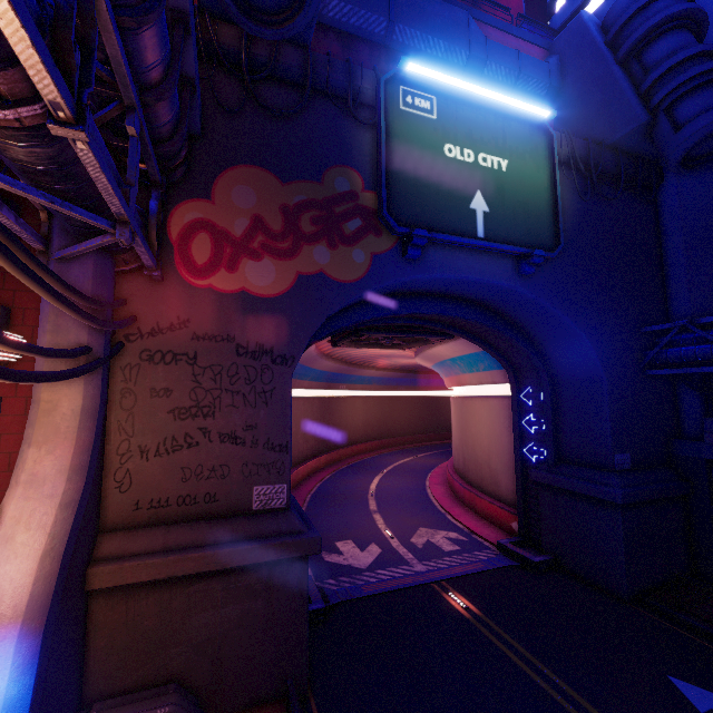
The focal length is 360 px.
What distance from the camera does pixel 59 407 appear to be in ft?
23.4

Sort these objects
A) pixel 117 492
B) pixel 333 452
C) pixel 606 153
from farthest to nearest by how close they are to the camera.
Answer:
pixel 333 452, pixel 606 153, pixel 117 492

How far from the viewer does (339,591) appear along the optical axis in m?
14.3

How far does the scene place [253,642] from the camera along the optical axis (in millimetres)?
9031

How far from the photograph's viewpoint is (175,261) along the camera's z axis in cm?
973

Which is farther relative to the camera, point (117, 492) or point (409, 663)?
point (409, 663)

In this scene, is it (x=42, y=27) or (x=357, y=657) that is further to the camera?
(x=357, y=657)

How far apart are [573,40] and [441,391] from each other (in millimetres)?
49674

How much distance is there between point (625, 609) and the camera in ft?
42.9

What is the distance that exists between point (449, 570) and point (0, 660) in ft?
49.7

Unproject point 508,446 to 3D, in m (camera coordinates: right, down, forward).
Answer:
(8.92, 5.26, 20.92)

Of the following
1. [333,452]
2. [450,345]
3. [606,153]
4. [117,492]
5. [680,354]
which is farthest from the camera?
[333,452]

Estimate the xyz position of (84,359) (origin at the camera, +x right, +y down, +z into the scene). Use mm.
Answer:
(-5632, 58, 7371)

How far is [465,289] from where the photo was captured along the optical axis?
1444cm

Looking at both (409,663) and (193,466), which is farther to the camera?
(409,663)

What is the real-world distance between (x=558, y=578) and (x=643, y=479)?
18.0 ft

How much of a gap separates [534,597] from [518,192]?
616 inches

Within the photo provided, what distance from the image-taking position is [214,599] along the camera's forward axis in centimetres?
883

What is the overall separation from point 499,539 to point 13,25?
23.0m

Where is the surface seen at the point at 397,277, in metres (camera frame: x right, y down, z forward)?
(1.37, -2.65, 12.05)

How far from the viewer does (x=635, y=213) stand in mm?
16828

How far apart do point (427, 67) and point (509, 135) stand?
4135 mm

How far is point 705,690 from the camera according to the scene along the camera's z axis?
952cm
